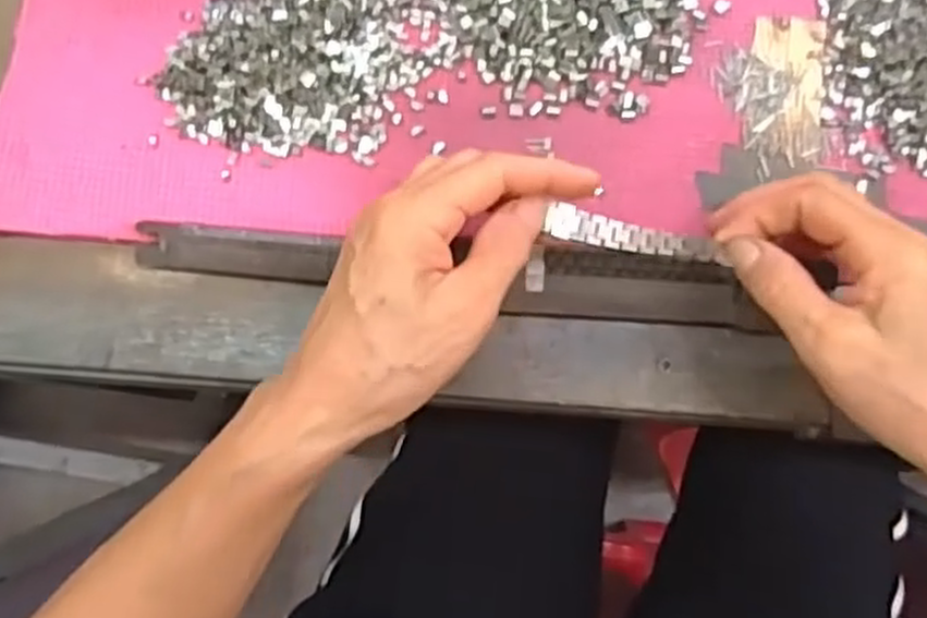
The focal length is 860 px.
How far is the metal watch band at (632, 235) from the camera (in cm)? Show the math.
Edges: (544, 218), (724, 259)
Actual size ≈ 7.6 cm
Size in pixels = √((724 - 544)² + (259 - 218)²) = 185 px
Distance = focal length × actual size / size in pixels = 860 × 7.6 / 185 = 35.3 cm
